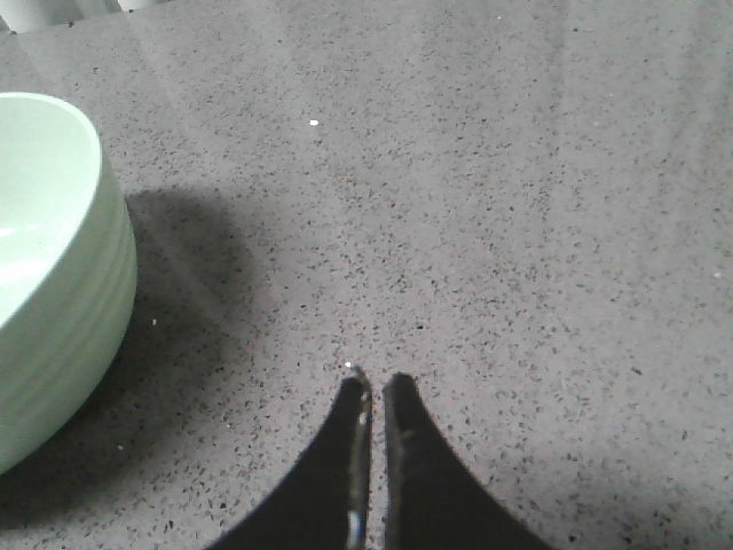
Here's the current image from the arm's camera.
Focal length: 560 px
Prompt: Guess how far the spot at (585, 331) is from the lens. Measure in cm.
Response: It's about 23.7 centimeters away.

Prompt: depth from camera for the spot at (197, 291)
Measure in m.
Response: About 0.293 meters from the camera.

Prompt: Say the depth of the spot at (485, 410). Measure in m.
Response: Somewhere near 0.222 meters.

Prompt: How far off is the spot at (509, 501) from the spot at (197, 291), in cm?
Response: Best guess: 18.2 centimeters.

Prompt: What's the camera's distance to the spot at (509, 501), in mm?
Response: About 199 millimeters from the camera.

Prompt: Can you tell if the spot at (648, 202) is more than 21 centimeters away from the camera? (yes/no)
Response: Yes

